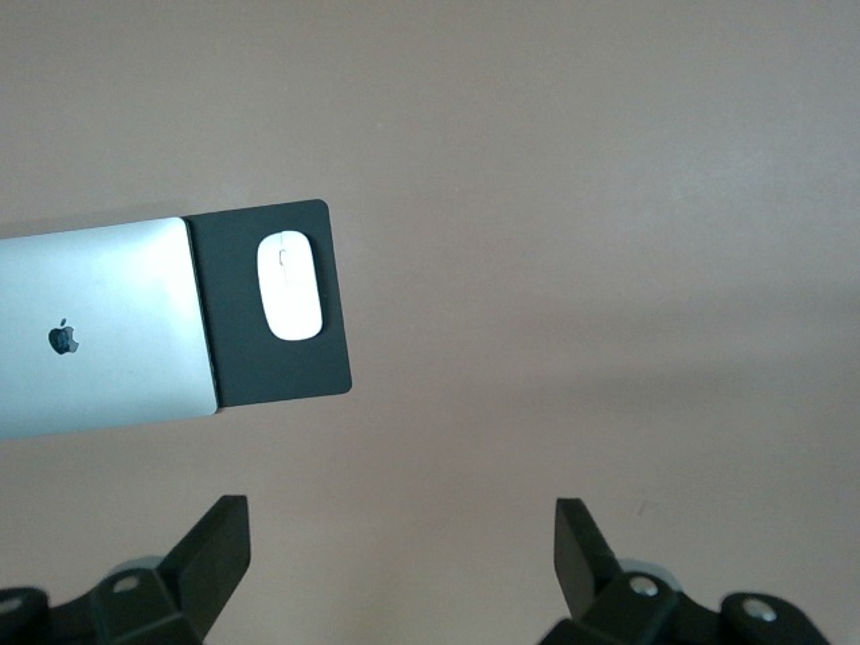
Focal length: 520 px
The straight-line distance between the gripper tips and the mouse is 41 centimeters.
